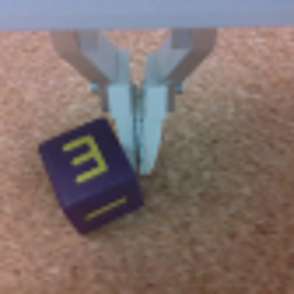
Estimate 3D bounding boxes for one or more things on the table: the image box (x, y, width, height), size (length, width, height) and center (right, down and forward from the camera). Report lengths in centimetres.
1. purple cube: [38, 119, 106, 115], [3.2, 3.1, 4.4], [-2.4, 1.6, 17.0] cm

